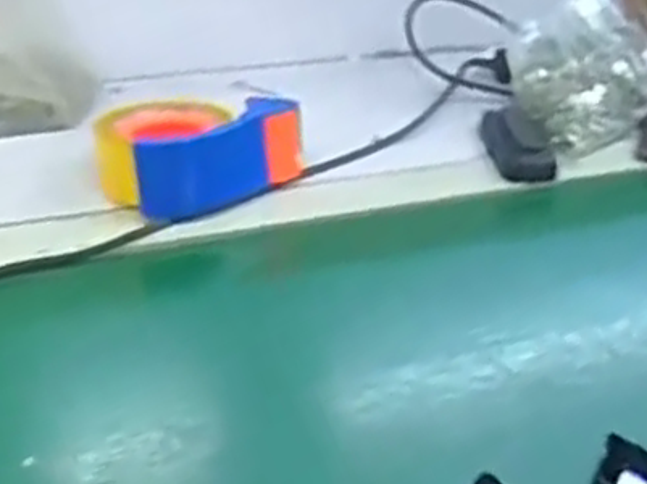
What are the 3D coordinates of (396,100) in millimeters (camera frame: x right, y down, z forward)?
(70, -135, 1019)

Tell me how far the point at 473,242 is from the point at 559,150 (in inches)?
5.12

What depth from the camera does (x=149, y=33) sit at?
5.473 feet

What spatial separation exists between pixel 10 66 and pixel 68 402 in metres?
0.351

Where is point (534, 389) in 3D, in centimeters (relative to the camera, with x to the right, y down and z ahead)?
(14.1, 9.8, 69.0)

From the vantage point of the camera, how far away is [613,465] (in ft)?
1.872

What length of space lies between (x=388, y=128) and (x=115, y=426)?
15.90 inches

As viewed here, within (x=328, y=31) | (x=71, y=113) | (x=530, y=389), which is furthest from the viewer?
(x=328, y=31)

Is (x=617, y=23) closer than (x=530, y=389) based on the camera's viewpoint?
No

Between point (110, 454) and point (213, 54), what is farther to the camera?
point (213, 54)

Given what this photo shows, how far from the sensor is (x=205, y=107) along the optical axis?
33.38 inches

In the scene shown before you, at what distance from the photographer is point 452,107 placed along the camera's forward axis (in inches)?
39.88

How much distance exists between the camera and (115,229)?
2.636 ft

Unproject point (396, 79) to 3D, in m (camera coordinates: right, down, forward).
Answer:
(0.071, -0.157, 1.031)

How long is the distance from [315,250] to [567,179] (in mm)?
258

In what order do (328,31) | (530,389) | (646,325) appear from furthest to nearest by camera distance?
(328,31) → (646,325) → (530,389)

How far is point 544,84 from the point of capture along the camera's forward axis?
3.196 feet

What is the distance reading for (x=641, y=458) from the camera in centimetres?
58.8

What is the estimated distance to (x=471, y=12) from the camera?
1113mm

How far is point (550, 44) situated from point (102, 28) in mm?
893

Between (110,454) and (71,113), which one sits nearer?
(71,113)

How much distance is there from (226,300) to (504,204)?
292 millimetres

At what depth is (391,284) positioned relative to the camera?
3.480 ft
